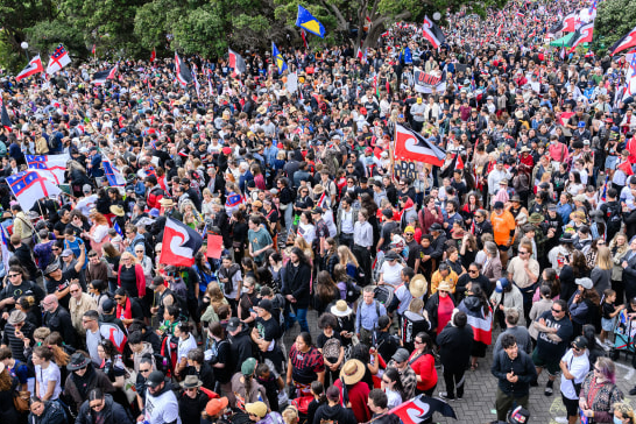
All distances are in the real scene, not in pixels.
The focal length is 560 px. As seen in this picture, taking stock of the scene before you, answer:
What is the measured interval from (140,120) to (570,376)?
15206mm

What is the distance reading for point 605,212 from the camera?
30.7ft

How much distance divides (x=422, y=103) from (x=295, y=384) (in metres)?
11.5

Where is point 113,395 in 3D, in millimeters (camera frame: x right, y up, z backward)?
(-2261, -2028, -6483)

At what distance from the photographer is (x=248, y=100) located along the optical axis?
1842 cm

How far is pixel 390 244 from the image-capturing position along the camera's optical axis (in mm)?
8589

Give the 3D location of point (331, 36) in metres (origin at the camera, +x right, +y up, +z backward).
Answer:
(0.67, 8.70, -27.61)

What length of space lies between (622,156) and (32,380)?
1047cm

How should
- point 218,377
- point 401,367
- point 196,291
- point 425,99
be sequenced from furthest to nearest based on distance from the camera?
point 425,99 → point 196,291 → point 218,377 → point 401,367

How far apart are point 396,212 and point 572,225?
280 centimetres

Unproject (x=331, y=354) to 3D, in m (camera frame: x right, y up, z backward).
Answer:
(0.15, -1.58, -6.36)

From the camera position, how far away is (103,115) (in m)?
18.7

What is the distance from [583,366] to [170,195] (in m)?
8.30

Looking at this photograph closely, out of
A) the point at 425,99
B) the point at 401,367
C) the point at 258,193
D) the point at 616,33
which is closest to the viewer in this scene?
the point at 401,367

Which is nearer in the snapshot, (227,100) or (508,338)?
(508,338)

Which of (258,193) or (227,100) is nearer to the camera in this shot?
(258,193)

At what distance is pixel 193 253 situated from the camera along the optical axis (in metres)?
8.27

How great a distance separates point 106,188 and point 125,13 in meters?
22.7

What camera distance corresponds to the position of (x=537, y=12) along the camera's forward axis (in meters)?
40.8

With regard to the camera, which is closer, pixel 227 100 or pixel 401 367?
pixel 401 367

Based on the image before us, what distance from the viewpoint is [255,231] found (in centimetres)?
917

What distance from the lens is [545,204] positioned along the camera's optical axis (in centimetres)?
914

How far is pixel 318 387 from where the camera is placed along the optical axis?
19.1 ft
